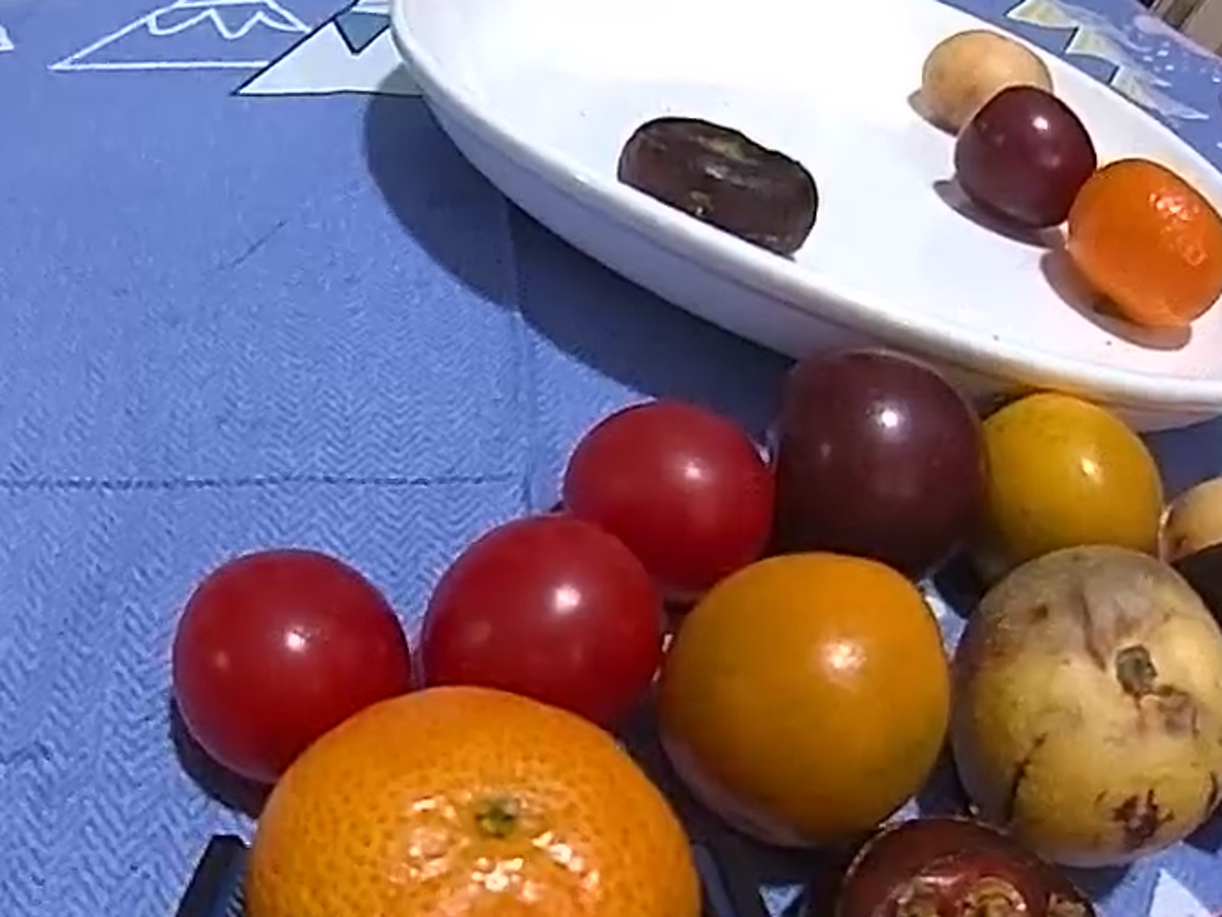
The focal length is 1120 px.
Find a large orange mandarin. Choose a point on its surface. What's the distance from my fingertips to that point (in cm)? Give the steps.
Where the fingertips would meet: pixel (465, 883), depth ≈ 13.1 cm
Large orange mandarin: pixel (470, 899), depth ≈ 9.7 cm
Ahead = object depth - fingertip depth = 9.7 - 13.1 = -3.4 cm
Right of the fingertips ≈ 0.0 cm
Down from the fingertips ≈ -0.7 cm
Distance = √(ahead² + right² + down²) = √((-3.4)² + 0.0² + (-0.7)²) = 3.5 cm
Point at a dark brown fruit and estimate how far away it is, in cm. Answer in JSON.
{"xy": [702, 168], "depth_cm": 21.3}
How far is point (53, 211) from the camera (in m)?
0.235
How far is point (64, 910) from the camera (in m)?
0.128
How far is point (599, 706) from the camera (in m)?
0.137
